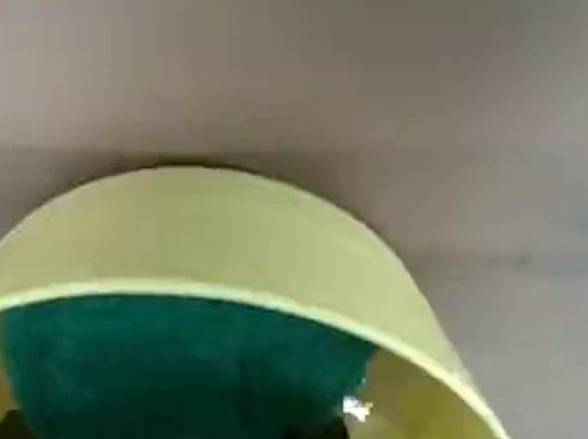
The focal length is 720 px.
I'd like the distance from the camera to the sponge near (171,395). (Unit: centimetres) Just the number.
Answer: 11.7
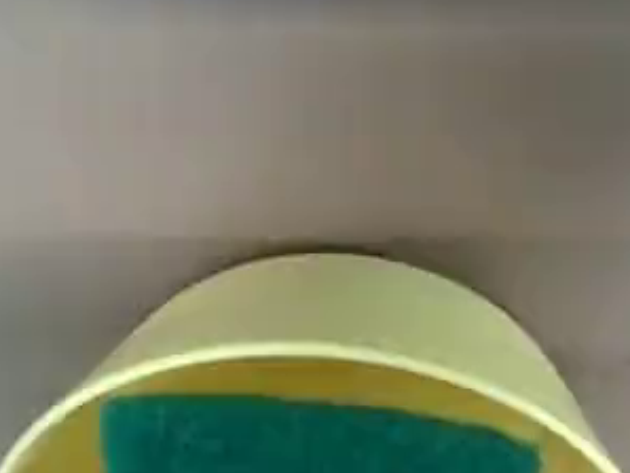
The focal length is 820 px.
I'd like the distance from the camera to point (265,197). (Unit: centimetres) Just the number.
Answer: 14.8
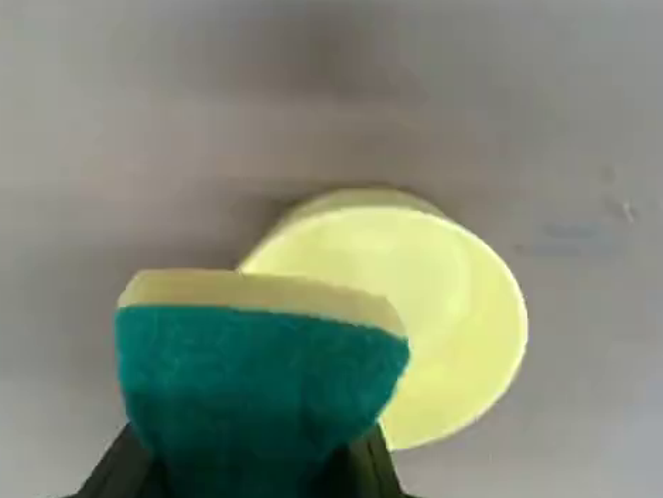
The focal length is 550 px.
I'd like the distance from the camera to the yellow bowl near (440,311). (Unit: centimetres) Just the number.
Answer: 24.0
